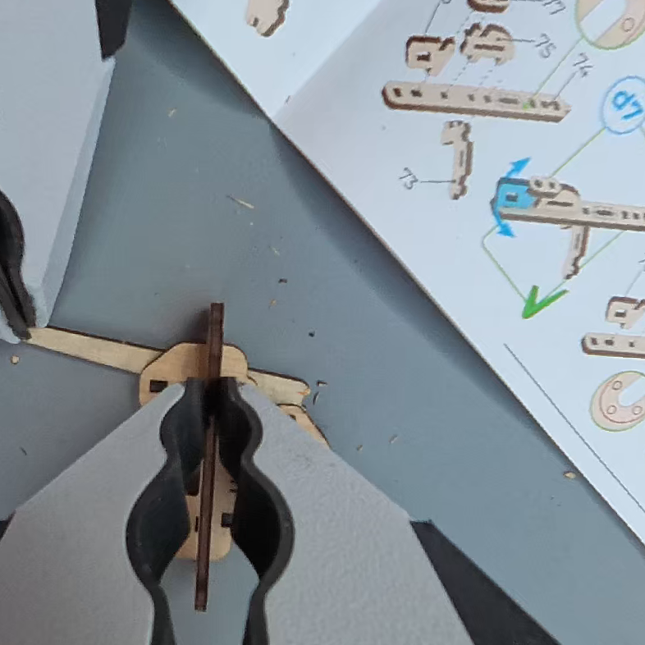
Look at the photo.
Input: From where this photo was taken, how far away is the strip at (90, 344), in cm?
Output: Approximately 15.1 centimeters
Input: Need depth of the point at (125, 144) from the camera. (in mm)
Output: Approximately 148 millimeters
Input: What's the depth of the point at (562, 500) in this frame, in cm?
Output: Approximately 17.4 centimeters
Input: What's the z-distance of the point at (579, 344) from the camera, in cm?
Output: Approximately 16.5 centimeters
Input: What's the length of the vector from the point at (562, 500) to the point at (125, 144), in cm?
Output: Approximately 13.5 centimeters
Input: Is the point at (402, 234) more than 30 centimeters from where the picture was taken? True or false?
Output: False
